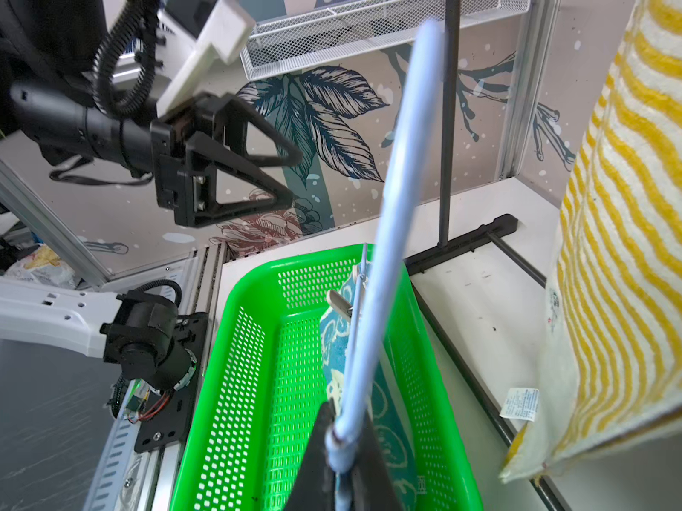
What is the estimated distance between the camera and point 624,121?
0.570ft

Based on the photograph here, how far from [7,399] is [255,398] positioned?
0.461 metres

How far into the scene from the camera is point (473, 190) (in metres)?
0.666

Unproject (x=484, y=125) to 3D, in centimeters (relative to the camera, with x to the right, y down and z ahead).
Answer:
(33.4, -28.2, 66.3)

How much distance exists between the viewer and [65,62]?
19.1cm

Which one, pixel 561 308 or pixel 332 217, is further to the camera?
pixel 332 217

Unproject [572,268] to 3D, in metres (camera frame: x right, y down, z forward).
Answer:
(0.211, 0.011, 0.261)

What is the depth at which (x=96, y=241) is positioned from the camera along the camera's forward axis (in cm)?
64.1

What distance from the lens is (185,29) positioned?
0.186 meters

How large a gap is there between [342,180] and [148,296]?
17.46 inches

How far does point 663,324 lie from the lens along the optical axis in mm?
144

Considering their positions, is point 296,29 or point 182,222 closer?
point 182,222

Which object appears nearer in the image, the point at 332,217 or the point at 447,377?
the point at 447,377

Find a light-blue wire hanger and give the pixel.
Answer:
[396, 199]

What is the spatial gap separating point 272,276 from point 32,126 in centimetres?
30.7

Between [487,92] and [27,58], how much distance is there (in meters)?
0.709

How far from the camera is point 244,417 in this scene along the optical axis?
0.371 m

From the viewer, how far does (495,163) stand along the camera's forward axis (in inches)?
28.59
